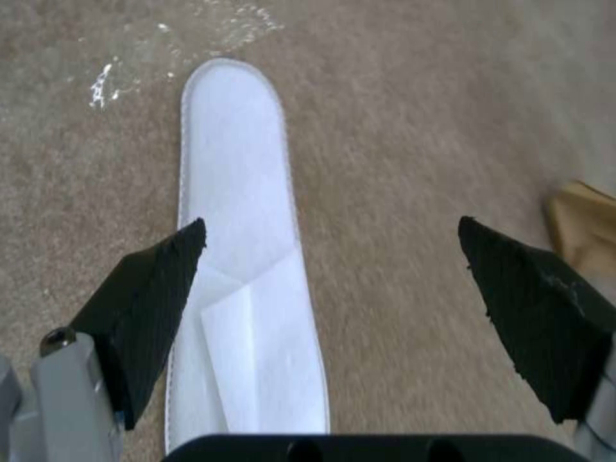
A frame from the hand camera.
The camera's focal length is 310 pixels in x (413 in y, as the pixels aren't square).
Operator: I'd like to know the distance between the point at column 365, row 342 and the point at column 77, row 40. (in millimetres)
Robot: The distance is about 286 mm.
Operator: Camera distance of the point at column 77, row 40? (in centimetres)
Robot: It's 23 cm away.
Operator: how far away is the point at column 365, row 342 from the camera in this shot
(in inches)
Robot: 11 in, roughly.
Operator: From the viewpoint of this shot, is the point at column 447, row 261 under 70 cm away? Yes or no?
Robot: Yes.
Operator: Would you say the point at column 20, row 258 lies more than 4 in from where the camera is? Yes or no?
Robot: Yes.
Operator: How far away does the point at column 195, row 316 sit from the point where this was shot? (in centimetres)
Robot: Roughly 21 cm from the viewpoint.
